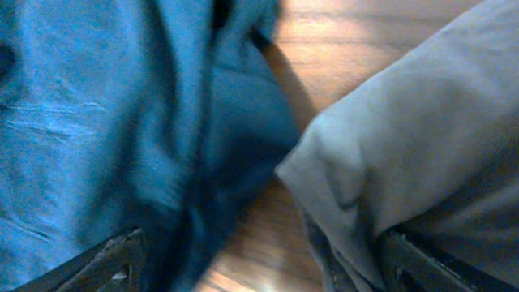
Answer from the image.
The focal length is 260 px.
Ignoring the half of the frame that the part of the grey cloth located at column 402, row 158 is in, which half remains to look at, right or left? Answer in JSON. Answer: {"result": "left"}
After a pan to centre the navy garment located at column 148, row 129 that goes twice as far as needed, on which side of centre does the navy garment located at column 148, row 129 end up, right or left? Answer in JSON. Answer: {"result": "right"}
Which way should the navy garment located at column 148, row 129 be pushed to move it toward the nearest side edge of the photo, right or left? Answer in JSON. Answer: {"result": "left"}
